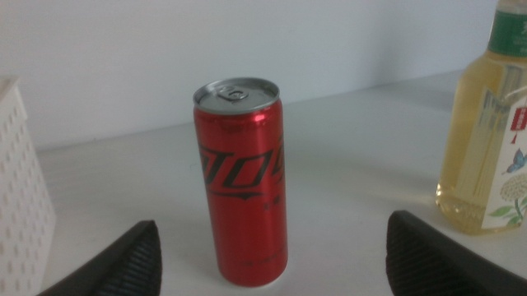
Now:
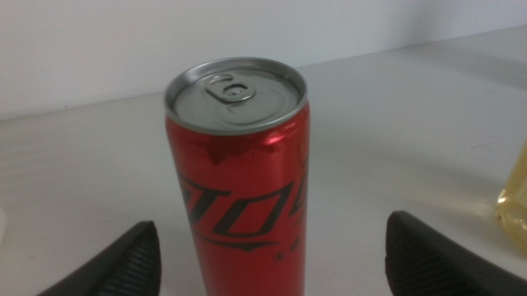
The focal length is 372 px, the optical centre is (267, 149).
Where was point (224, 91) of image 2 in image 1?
[229, 95]
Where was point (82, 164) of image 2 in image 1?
[110, 180]
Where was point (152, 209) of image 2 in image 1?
[168, 210]
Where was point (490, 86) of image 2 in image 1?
[442, 113]
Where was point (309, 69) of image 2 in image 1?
[294, 105]
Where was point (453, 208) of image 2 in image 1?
[405, 200]
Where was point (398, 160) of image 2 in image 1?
[364, 169]
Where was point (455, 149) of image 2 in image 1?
[410, 159]
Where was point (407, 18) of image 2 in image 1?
[373, 62]
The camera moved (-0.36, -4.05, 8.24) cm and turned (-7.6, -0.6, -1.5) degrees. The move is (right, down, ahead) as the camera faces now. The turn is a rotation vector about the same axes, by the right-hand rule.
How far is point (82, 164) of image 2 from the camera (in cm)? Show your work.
Match in image 1: (110, 180)
Lens distortion: small
Without the rotation = (110, 180) rotated by (7.6, 0.6, 1.5) degrees = (115, 127)
Shift in y = 127 - 164 = -37 px
Pixels from centre = 127 - 149 = -22 px
Depth = (focal length * move down - pixels from centre * move ahead) / shift = (372 * (-4.05) - (-22) * 8.24) / (-37) = (-1506.6 - (-181.28)) / (-37) = -1325.32 / (-37) = 35.8 cm
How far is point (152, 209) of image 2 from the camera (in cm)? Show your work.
Match in image 1: (168, 210)
Lens distortion: small
Without the rotation = (168, 210) rotated by (7.6, 0.6, 1.5) degrees = (172, 158)
Shift in y = 158 - 209 = -51 px
Pixels from centre = 158 - 149 = 9 px
Depth = (focal length * move down - pixels from centre * move ahead) / shift = (372 * (-4.05) - 9 * 8.24) / (-51) = (-1506.6 - 74.16) / (-51) = -1580.76 / (-51) = 31.0 cm
